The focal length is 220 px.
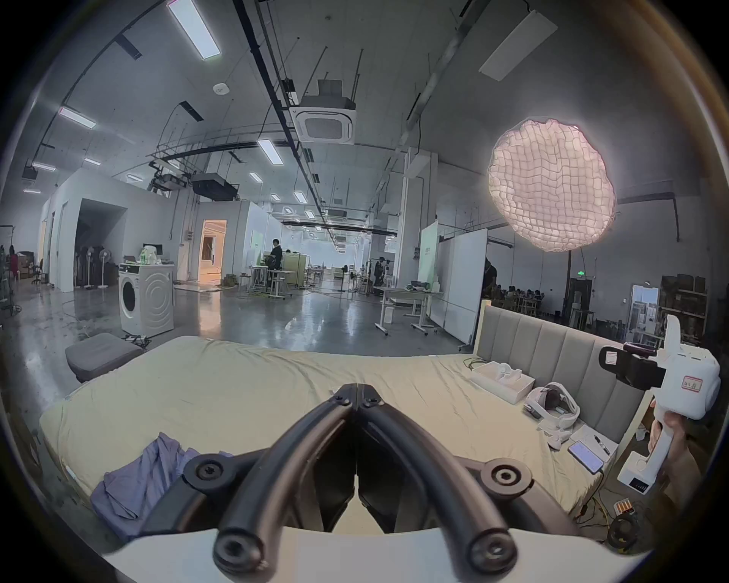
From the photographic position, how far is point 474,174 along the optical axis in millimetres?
6453

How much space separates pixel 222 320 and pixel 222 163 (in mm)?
5899

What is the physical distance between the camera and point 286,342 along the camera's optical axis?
2.670m

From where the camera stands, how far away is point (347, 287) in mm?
7172

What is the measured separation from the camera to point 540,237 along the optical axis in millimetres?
1073

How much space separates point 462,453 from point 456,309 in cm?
329.0

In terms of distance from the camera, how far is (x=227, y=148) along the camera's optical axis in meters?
3.783

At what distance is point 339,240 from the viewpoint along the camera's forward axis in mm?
7214

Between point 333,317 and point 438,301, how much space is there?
2.196 meters

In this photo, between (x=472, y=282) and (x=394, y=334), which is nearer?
(x=472, y=282)

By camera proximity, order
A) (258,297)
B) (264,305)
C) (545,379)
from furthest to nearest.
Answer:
(258,297), (264,305), (545,379)

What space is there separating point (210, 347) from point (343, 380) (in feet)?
2.559

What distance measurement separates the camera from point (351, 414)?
8.9 centimetres

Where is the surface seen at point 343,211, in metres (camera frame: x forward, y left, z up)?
(7.320, 0.765, 2.869)

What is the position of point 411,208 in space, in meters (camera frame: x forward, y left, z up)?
(6.191, -1.410, 2.570)

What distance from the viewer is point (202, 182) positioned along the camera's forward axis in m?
4.778

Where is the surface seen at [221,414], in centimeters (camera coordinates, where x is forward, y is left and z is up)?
(51.9, 46.2, -39.2)

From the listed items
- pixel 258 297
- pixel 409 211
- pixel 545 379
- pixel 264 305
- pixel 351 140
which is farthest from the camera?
pixel 409 211

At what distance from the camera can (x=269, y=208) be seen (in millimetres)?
6972

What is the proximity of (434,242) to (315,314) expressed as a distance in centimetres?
288.3

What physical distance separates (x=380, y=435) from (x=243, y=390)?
0.834m

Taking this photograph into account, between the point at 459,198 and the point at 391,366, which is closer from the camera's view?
the point at 391,366

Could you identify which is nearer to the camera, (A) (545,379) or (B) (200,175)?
(A) (545,379)
